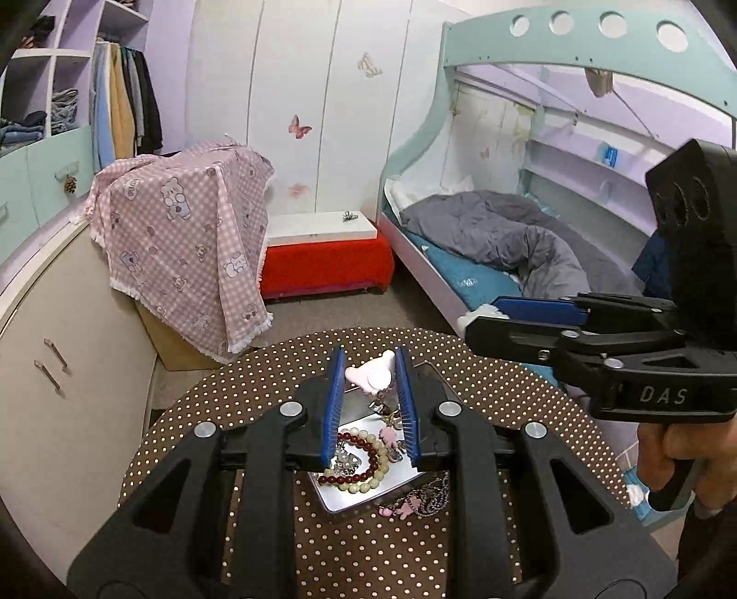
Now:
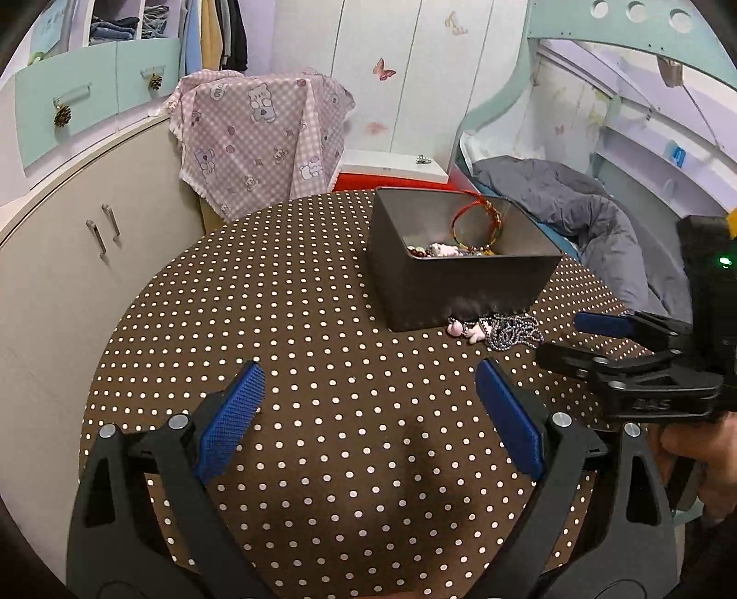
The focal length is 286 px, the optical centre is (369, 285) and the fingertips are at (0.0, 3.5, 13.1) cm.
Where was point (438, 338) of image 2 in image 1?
[372, 520]
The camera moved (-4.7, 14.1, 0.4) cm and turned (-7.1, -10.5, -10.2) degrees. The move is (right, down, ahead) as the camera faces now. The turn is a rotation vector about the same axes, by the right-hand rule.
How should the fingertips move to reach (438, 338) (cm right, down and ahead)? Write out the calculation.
In image 1: (372, 520)
Lens distortion: too large to triangulate
Estimated depth ≈ 20.3 cm
Right of the camera ≈ 5.0 cm
Down from the camera ≈ 3.9 cm
Offset = (right, down, depth) - fingertips = (5.0, 3.9, 20.3) - (0.0, 3.5, 13.1) = (5.0, 0.4, 7.2) cm
If I closed now, would that point be between the fingertips? no
